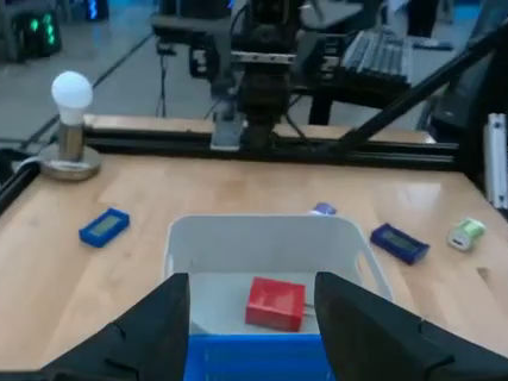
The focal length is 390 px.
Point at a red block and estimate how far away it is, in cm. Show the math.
Position in the image: (277, 303)
Edges: (248, 299), (303, 309)
Size in the image = √((303 − 248)² + (309 − 299)²) = 56 px
Real size ≈ 5.4 cm
Distance = focal length × real size / size in the image = 390 × 5.4 / 56 = 37.6 cm
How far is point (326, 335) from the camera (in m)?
0.10
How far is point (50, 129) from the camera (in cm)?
279.0
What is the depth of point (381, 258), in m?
0.47
